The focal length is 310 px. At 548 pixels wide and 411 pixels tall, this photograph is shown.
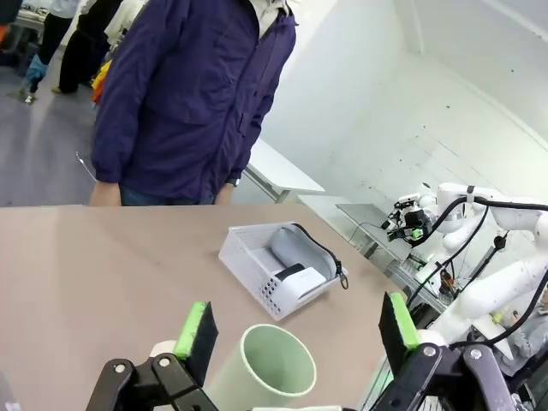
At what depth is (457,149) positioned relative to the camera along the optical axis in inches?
118.81

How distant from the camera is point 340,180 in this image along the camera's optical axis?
3.831m

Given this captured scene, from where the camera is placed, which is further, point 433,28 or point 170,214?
point 433,28

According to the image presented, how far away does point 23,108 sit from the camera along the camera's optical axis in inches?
81.79

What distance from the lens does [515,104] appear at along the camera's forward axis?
2363 mm

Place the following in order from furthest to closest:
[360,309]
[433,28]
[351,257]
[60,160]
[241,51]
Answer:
[433,28]
[60,160]
[351,257]
[360,309]
[241,51]

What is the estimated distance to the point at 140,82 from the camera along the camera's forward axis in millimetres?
540

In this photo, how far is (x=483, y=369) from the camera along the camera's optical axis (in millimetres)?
75

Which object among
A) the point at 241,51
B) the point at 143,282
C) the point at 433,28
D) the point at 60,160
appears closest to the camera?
the point at 143,282

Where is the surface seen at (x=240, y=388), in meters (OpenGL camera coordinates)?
(-0.037, -0.154, -0.255)

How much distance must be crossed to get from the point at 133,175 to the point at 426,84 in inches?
141.01

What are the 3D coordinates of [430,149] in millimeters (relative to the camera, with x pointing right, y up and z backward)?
(1715, 821, -3193)

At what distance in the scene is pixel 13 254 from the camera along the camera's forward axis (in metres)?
0.325

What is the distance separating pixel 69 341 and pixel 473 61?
3.517m

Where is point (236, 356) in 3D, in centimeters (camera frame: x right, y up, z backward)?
(-3.9, -12.1, -25.8)

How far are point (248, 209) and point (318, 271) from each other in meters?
0.334

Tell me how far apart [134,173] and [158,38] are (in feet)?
1.063

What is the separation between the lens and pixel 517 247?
2.638 meters

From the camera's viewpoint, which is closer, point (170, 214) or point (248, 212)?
point (170, 214)

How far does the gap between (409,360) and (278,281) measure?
1.630 feet

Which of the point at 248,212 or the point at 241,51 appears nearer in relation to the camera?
the point at 241,51

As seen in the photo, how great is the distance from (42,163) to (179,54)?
1899 millimetres

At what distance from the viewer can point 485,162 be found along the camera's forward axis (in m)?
2.838
